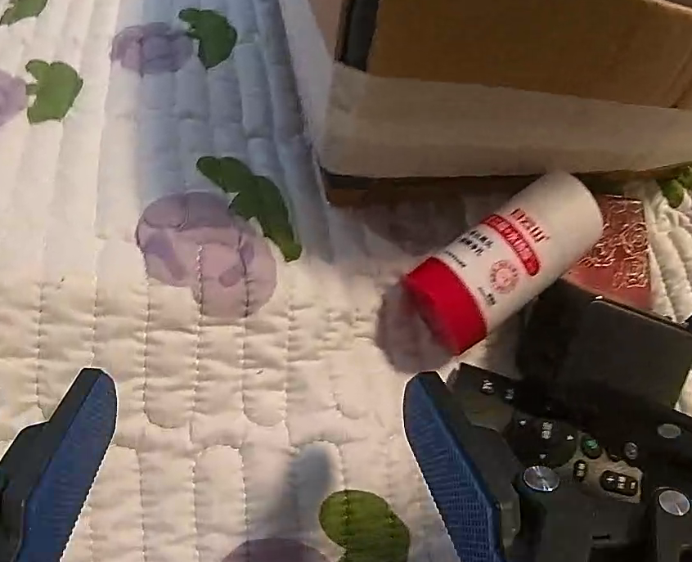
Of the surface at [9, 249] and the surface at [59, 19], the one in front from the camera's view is the surface at [9, 249].
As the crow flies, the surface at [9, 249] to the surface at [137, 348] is 0.048 meters.
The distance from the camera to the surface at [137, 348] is 0.129 meters.
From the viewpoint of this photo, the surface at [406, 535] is 0.149 meters away.
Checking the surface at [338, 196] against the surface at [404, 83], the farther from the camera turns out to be the surface at [338, 196].
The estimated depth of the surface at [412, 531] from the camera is 0.150 meters.
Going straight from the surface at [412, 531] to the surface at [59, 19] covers 0.274 meters.
